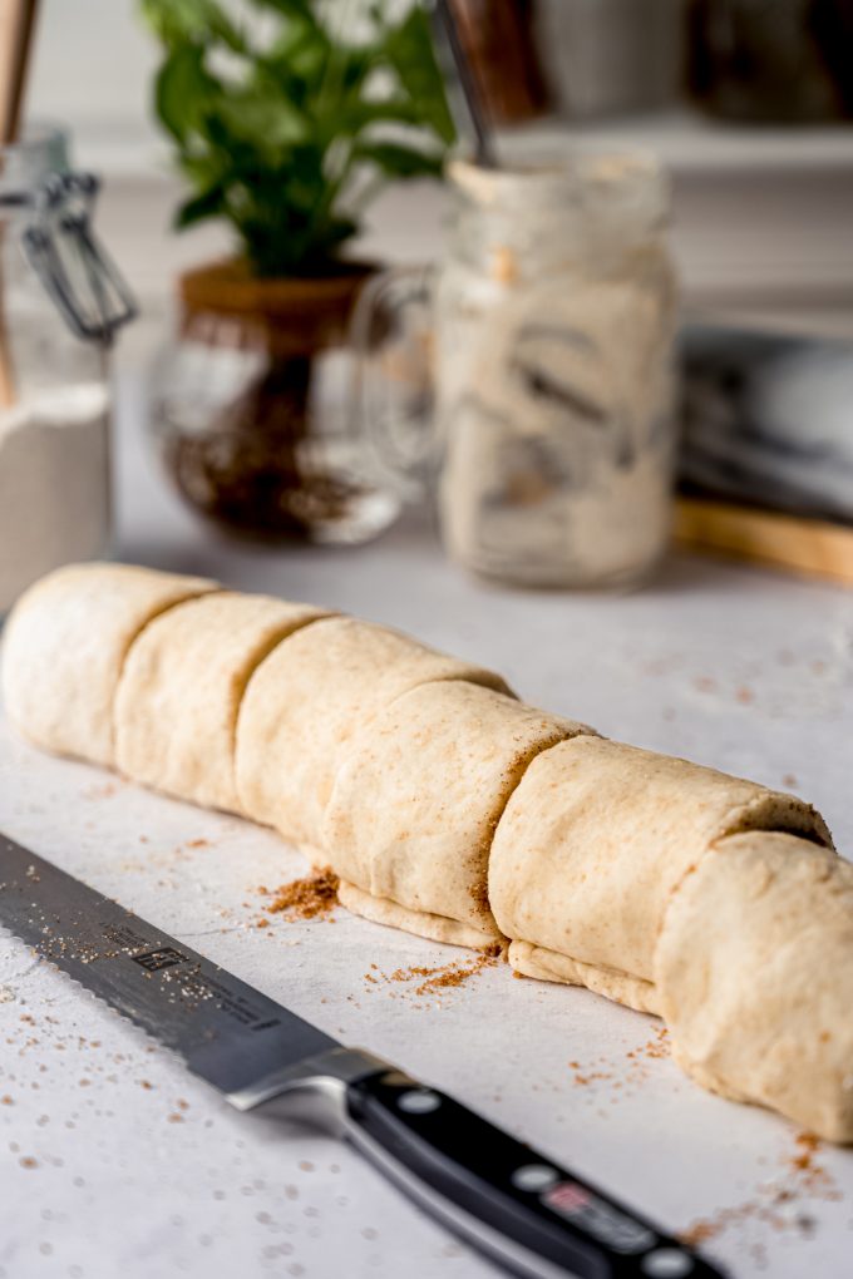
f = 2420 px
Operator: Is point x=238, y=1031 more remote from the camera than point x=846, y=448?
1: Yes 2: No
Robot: 2
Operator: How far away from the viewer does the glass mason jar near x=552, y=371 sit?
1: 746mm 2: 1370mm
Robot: 1
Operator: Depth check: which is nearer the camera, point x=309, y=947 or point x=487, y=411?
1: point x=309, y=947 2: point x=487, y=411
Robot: 1
